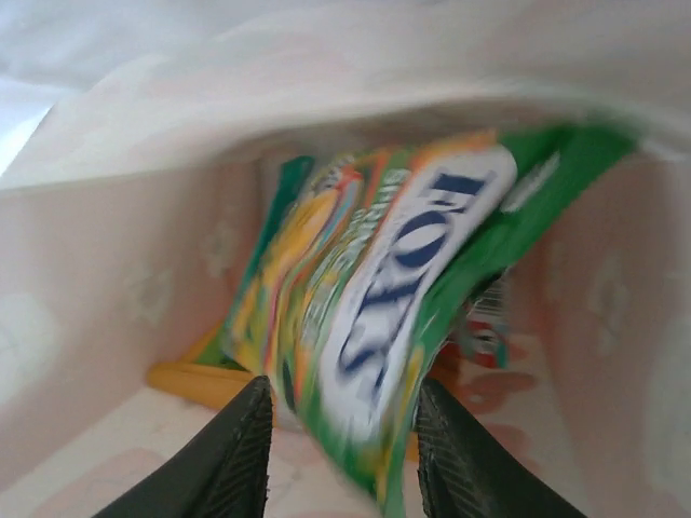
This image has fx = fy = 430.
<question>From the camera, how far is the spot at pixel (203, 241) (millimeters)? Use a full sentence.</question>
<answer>The camera is separated from the spot at pixel (203, 241) by 249 mm.</answer>
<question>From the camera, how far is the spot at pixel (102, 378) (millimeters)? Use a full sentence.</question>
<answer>The camera is separated from the spot at pixel (102, 378) by 185 mm.</answer>
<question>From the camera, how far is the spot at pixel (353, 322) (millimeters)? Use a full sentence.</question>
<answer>The camera is separated from the spot at pixel (353, 322) by 108 mm.</answer>
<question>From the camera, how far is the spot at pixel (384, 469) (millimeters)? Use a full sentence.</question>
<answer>The camera is separated from the spot at pixel (384, 469) by 101 mm.</answer>
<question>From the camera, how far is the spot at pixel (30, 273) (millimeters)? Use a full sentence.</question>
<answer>The camera is separated from the spot at pixel (30, 273) by 143 mm.</answer>
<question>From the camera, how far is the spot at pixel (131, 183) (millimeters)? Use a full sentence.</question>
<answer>The camera is separated from the spot at pixel (131, 183) by 185 mm.</answer>
